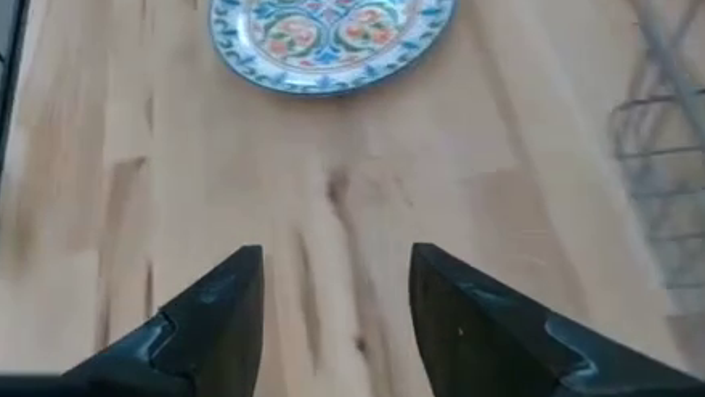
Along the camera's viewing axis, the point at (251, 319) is 0.088 meters out.
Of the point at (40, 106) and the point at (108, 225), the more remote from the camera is the point at (40, 106).
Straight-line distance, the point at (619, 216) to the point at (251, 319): 0.314 meters.
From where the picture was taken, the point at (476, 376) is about 0.080 meters away.
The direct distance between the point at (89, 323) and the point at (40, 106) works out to 0.217 meters.
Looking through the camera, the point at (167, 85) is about 0.434 meters away.
